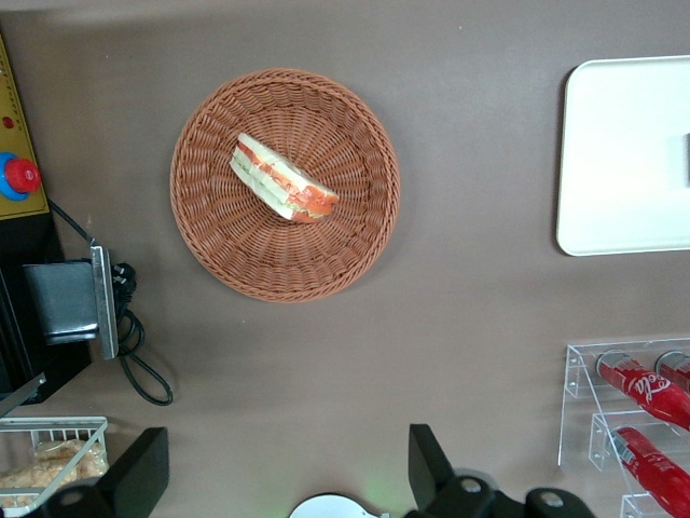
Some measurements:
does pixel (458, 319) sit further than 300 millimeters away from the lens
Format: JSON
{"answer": true}
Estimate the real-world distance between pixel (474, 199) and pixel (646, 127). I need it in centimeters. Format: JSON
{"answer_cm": 25.4}
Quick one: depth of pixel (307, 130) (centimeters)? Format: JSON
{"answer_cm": 56.0}
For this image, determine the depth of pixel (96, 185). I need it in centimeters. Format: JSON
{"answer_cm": 57.8}
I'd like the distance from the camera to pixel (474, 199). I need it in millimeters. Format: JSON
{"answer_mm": 593}
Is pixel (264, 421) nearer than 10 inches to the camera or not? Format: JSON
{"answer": false}
